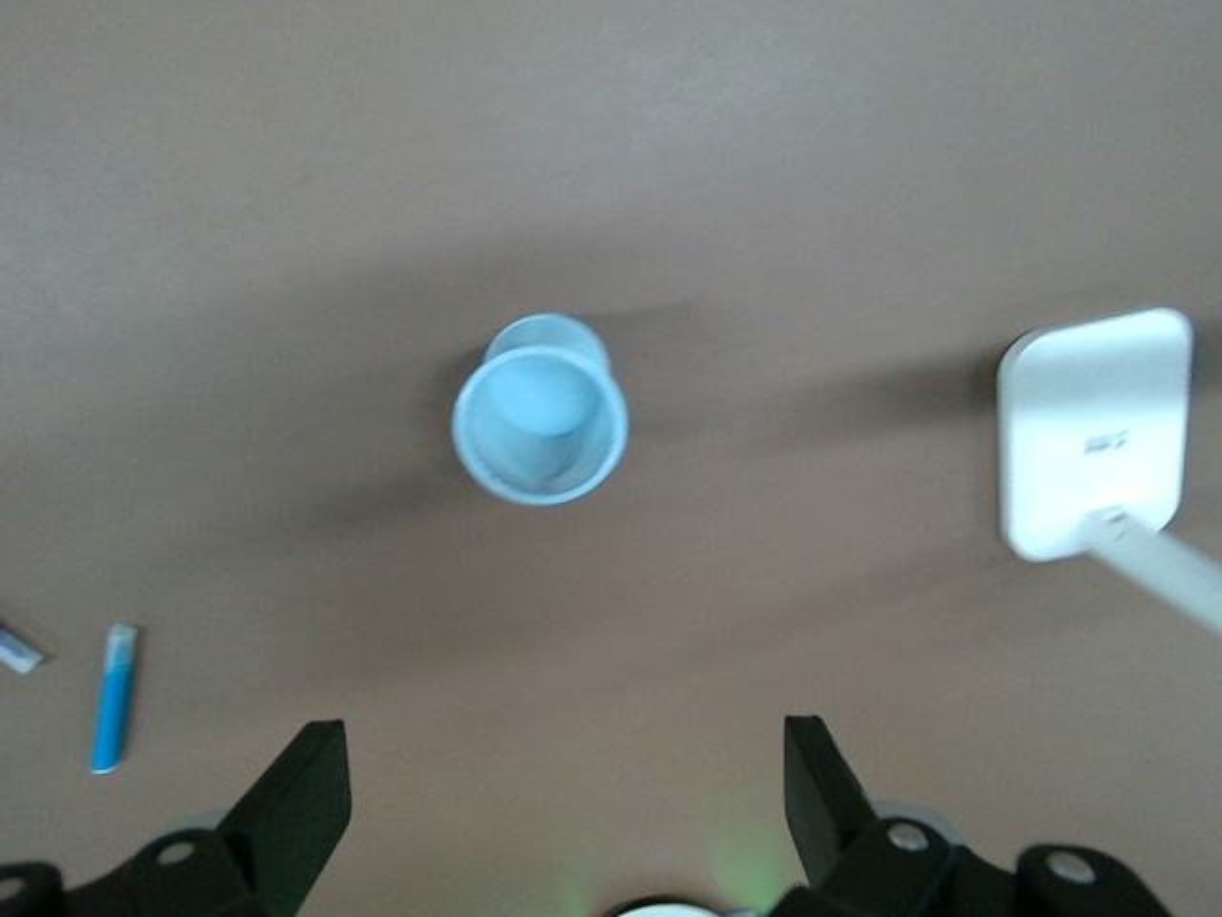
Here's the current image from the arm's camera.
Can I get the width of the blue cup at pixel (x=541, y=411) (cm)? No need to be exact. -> roughly 9 centimetres
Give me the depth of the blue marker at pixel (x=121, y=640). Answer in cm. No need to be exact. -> The depth is 53 centimetres.
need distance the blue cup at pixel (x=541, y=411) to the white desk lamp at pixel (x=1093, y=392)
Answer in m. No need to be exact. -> It's about 0.36 metres.
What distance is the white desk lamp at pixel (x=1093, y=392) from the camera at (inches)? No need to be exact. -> Around 19 inches.
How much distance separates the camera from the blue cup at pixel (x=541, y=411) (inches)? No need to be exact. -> It's roughly 19 inches from the lens.
